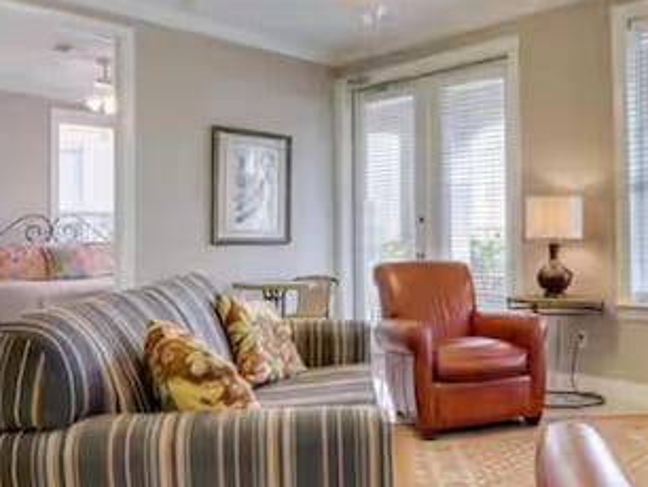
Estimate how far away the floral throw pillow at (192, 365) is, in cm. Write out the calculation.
Opposite edges: (152, 385), (251, 385)
Real size ≈ 24.8 cm
Size in the image = 251 − 152 = 99 px
Focal length ≈ 730 px
Distance from the camera = focal length × real size ÷ size in the image = 730 × 24.8 ÷ 99 = 182.9 cm
